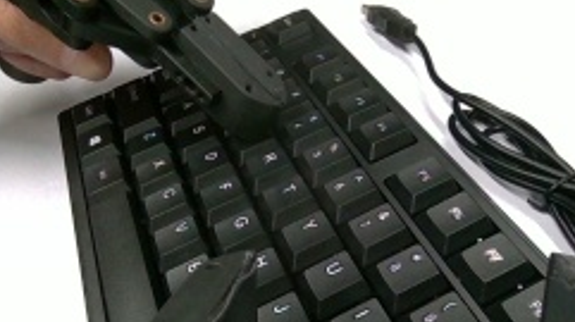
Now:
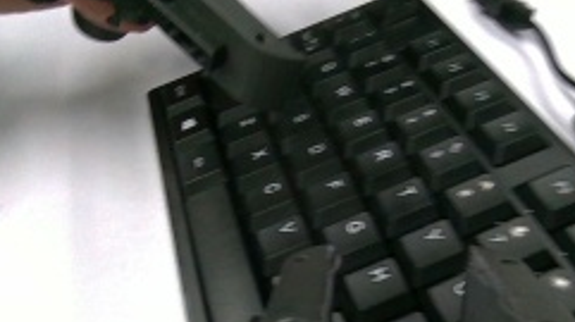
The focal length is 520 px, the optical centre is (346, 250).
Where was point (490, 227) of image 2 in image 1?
[361, 214]
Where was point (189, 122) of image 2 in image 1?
[96, 139]
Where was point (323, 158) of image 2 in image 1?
[217, 164]
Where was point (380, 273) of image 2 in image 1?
[262, 260]
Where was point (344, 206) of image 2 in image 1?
[233, 204]
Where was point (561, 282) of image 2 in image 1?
[417, 257]
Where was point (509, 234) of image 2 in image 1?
[376, 219]
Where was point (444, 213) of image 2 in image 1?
[322, 204]
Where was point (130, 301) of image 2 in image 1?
[36, 308]
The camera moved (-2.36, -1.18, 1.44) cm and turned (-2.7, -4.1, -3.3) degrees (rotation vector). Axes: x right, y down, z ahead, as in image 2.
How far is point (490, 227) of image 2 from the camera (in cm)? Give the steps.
In image 1: (361, 214)
Lens distortion: small
Corrected for the turn = (361, 214) rotated by (2.7, 4.1, 3.3) degrees = (401, 191)
Disparity in x = 401 - 490 = -89 px
Pixels from centre = 401 - 346 = 55 px
Depth = (focal length * move right - pixels from centre * move ahead) / disparity = (520 * (-2.36) - 55 * 1.44) / (-89) = (-1227.2 - 79.2) / (-89) = -1306.4 / (-89) = 14.7 cm
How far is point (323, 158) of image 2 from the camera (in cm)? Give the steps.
In image 1: (217, 164)
Lens distortion: small
Corrected for the turn = (217, 164) rotated by (2.7, 4.1, 3.3) degrees = (261, 134)
Disparity in x = 261 - 323 = -62 px
Pixels from centre = 261 - 346 = -85 px
Depth = (focal length * move right - pixels from centre * move ahead) / disparity = (520 * (-2.36) - (-85) * 1.44) / (-62) = (-1227.2 - (-122.4)) / (-62) = -1104.8 / (-62) = 17.8 cm
